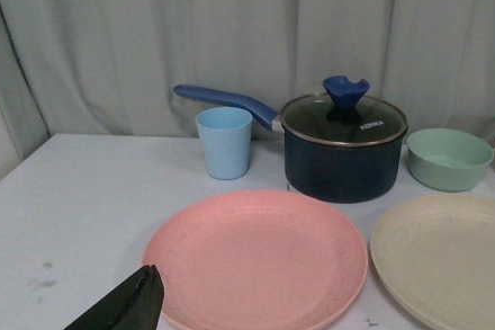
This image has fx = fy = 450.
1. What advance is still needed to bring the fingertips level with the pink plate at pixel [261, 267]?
About 0.284 metres.
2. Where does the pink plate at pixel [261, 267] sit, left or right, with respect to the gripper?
Left for the pink plate at pixel [261, 267].
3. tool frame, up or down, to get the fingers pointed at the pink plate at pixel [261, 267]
You'd move down.
